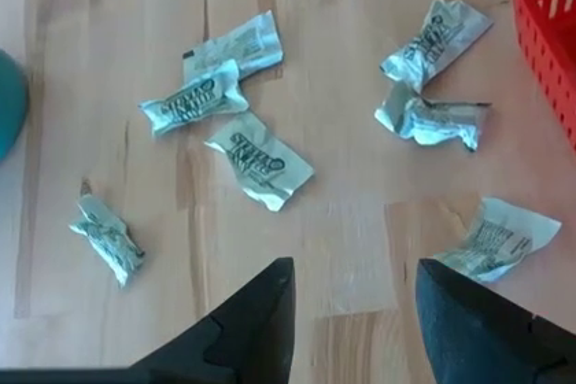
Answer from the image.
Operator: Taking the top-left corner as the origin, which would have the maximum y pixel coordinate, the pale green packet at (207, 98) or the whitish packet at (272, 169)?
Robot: The whitish packet.
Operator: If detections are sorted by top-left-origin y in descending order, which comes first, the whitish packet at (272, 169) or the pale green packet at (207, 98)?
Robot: The whitish packet.
